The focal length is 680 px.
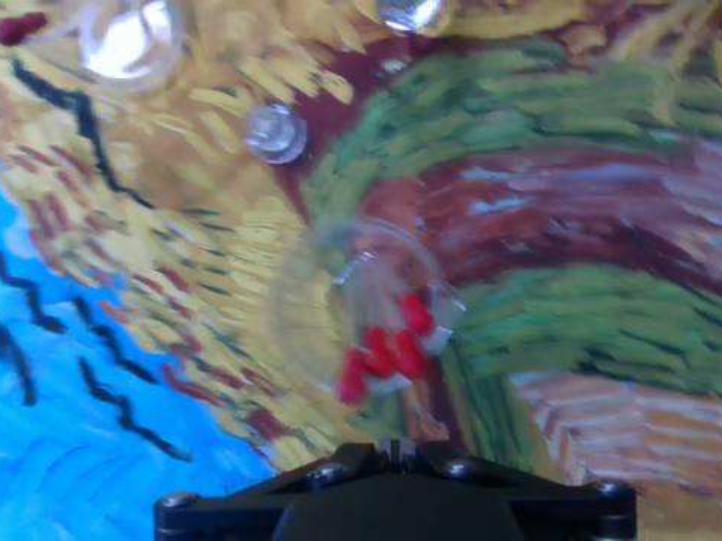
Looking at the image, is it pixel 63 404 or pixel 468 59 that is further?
pixel 63 404

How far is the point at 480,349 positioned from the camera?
417 mm

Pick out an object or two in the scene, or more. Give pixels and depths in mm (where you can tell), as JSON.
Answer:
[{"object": "vial", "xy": [276, 134], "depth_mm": 437}, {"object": "beaker", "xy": [358, 307]}]

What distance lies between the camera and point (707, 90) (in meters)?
0.40

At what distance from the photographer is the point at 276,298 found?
43.6 cm

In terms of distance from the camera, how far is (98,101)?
1.489ft

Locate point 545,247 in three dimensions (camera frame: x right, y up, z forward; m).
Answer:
(0.114, 0.014, 0.412)

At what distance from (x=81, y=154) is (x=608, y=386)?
1.196 ft

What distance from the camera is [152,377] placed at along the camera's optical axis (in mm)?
446

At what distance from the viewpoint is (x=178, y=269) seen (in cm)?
44.5

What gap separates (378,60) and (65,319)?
0.854 feet

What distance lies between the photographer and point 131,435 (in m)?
0.45

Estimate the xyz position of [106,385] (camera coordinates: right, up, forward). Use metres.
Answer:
(-0.162, -0.074, 0.450)

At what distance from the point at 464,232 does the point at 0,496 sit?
0.34 m

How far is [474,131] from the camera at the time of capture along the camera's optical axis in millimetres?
420

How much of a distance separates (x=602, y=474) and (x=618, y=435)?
2.6cm
